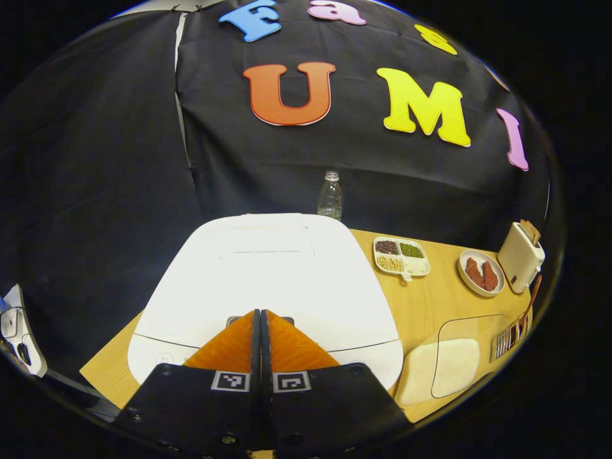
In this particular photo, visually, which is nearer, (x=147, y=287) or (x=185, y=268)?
(x=185, y=268)

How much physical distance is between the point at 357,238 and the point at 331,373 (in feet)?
1.713

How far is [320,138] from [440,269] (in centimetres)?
54.5

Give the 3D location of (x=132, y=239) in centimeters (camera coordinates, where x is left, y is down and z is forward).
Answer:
(59.1, 3.7, 51.4)

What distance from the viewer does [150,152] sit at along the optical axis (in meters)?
0.488

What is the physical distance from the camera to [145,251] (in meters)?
0.566

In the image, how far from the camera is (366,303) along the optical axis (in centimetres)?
17.0

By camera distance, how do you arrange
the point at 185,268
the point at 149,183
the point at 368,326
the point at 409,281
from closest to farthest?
the point at 368,326
the point at 185,268
the point at 409,281
the point at 149,183

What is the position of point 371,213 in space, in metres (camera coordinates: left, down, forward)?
(-0.230, -0.061, 0.679)

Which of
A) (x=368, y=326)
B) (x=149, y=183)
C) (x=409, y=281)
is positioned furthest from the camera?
(x=149, y=183)

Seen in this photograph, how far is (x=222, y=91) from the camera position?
0.510 m

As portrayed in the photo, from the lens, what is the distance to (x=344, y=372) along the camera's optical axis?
2.73 inches

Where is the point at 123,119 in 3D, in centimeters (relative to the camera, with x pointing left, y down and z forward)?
(55.0, -41.5, 35.0)

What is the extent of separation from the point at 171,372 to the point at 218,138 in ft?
2.401

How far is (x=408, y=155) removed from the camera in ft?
1.823

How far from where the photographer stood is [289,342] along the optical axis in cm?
10.5

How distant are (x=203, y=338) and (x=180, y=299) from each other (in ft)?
0.193

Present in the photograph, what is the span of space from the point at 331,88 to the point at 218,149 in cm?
45.6

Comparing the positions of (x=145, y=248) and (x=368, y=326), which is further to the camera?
(x=145, y=248)

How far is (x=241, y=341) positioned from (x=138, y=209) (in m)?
0.682

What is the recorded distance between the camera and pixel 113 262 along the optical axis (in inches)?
18.03

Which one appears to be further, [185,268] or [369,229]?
[369,229]

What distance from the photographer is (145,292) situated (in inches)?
23.05
